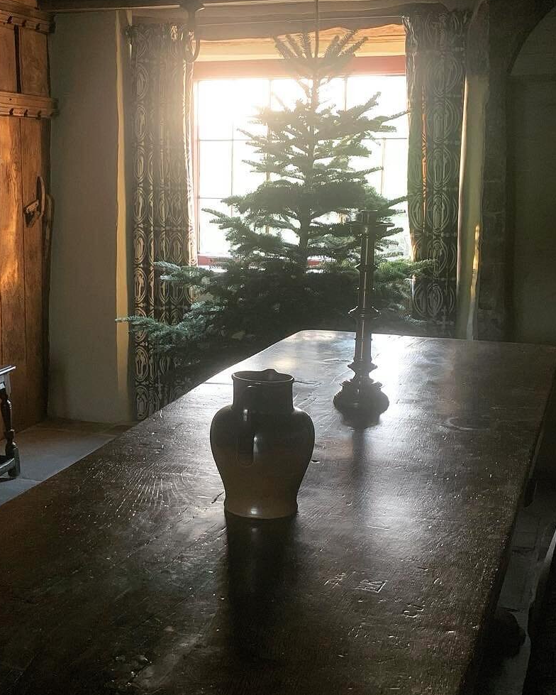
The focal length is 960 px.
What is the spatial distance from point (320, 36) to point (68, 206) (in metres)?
1.79

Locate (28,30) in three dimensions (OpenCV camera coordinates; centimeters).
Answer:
(-143, -181, 536)

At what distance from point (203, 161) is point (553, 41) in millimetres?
2198

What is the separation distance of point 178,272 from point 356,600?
12.8 ft

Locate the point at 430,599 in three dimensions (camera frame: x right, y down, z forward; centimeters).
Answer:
(21, 35, 138)

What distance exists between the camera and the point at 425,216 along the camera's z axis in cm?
525

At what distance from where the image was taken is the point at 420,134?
17.1 feet

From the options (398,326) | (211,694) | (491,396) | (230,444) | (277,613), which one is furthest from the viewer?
(398,326)

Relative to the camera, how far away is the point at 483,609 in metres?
1.36

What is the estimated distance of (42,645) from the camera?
3.91ft

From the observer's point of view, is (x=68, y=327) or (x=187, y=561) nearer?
(x=187, y=561)

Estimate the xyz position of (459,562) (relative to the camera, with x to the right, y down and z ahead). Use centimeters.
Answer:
(28, 33, 152)

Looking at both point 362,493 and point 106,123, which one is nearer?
point 362,493

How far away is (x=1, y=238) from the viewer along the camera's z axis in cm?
525

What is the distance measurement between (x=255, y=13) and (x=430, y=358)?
288 centimetres

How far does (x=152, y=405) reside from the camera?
19.2ft

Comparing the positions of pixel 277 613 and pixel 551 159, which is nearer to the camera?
pixel 277 613

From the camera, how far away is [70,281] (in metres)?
5.78

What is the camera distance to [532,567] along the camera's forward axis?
3.80m

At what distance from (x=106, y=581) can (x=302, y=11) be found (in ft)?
15.0

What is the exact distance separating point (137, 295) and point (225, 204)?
2.56 ft

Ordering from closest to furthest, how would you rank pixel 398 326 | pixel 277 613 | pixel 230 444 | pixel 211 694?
pixel 211 694
pixel 277 613
pixel 230 444
pixel 398 326

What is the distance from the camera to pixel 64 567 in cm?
144
